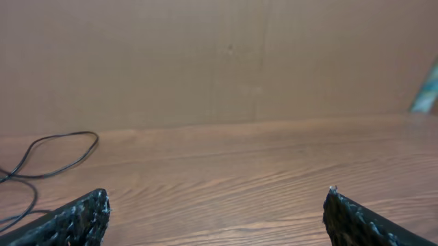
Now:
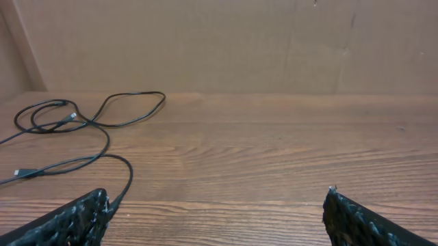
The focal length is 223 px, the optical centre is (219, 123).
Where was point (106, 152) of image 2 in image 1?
[33, 208]
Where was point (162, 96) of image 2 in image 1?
[95, 137]
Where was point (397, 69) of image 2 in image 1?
[298, 99]
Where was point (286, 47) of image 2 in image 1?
[210, 85]
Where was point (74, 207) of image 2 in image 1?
on the gripper
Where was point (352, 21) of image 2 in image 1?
[260, 64]
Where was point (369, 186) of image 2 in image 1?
[274, 205]
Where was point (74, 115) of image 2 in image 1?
out of view
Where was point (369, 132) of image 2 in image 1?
[278, 156]
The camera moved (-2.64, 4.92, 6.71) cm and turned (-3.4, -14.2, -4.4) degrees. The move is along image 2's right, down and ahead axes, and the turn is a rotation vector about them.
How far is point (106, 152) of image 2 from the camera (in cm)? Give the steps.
Match in image 1: (33, 208)
Lens distortion: small
Without the rotation = (33, 208) rotated by (3.4, 14.2, 4.4) degrees = (110, 172)
Disparity in y = 172 - 152 = 20 px
Pixels from centre = 172 - 123 = 49 px
Depth = (focal length * move down - pixels from centre * move ahead) / disparity = (223 * 4.92 - 49 * 6.71) / 20 = (1097.16 - 328.79) / 20 = 768.37 / 20 = 38.4 cm
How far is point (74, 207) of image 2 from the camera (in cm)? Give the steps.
Match in image 1: it moves with the camera, so can't triangulate
Depth by eye: about 7.3 cm
